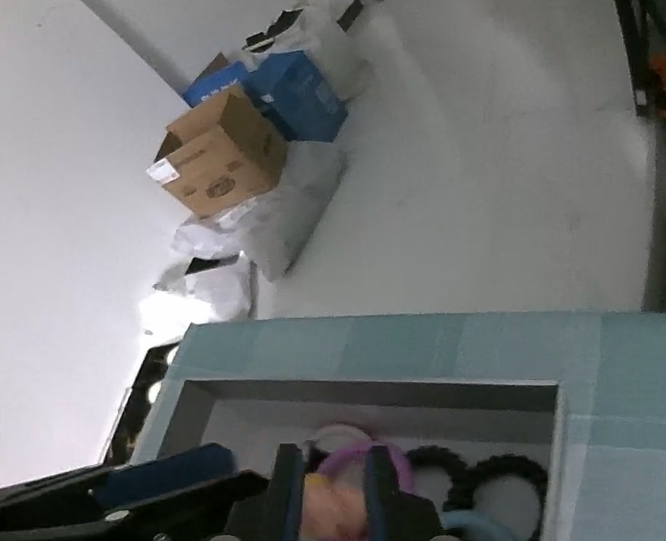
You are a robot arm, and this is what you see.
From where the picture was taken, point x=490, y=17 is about 137 centimeters away.
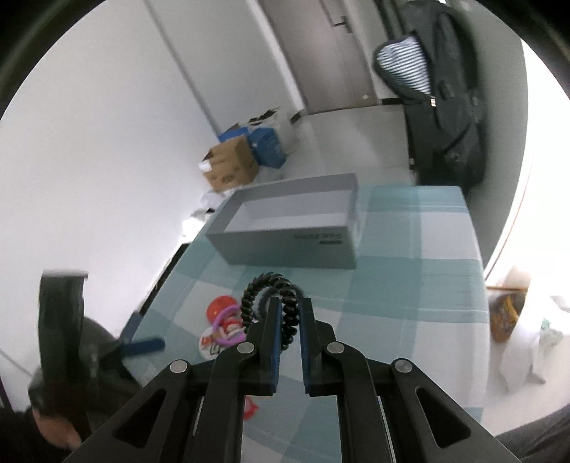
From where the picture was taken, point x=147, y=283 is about 93 centimeters away.
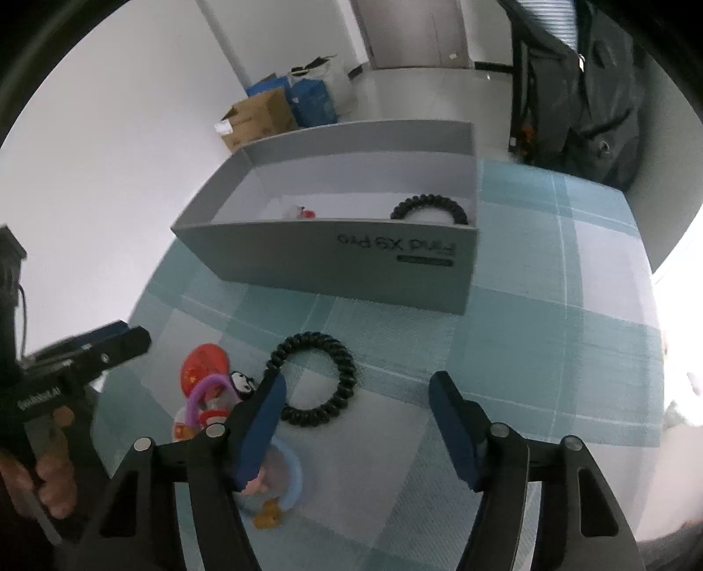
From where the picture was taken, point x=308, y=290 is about 16 centimeters away.
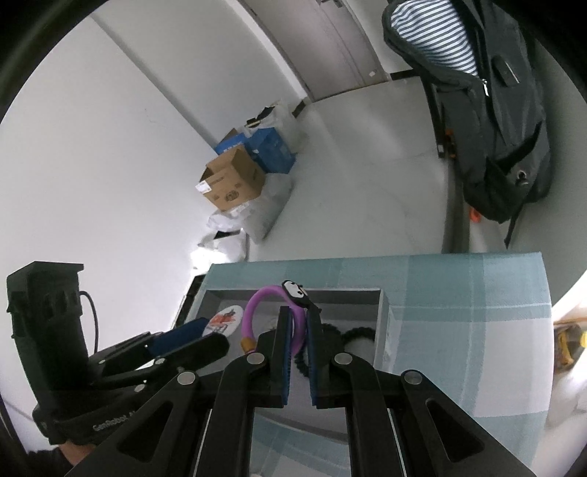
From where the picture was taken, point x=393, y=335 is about 17 centimeters away.
